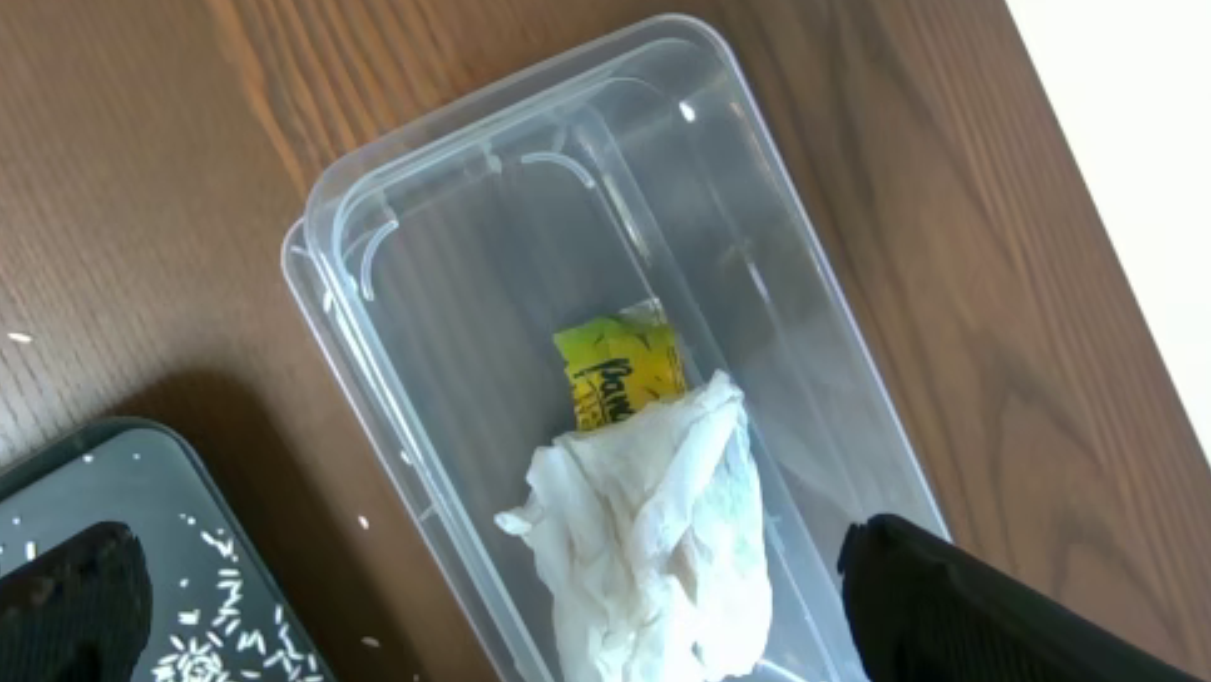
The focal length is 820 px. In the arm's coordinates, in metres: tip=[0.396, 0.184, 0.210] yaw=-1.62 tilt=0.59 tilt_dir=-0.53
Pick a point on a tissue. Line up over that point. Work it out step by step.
Tissue: at (638, 522)
Where the gripper would land: (307, 396)
Gap right in the picture ≈ 0.115 m
Gap up in the picture ≈ -0.043 m
Picture right, in the arm's axes = (cos(yaw), sin(yaw)) = (cos(-1.62), sin(-1.62)) = (-0.049, -0.999)
Picture up, in the arm's axes = (-sin(yaw), cos(yaw)) = (0.999, -0.049)
Move = gap right × picture right + gap up × picture up = 0.115 × (-0.049, -0.999) + (-0.043) × (0.999, -0.049) = (-0.049, -0.113) m
Goal = tip + move = (0.396, 0.184) + (-0.049, -0.113) = (0.347, 0.071) m
Length of the move = √((-0.049)² + (-0.113)²) = 0.123 m
Lined up already (within 0.02 m)? 0.123 ≥ 0.02, so no
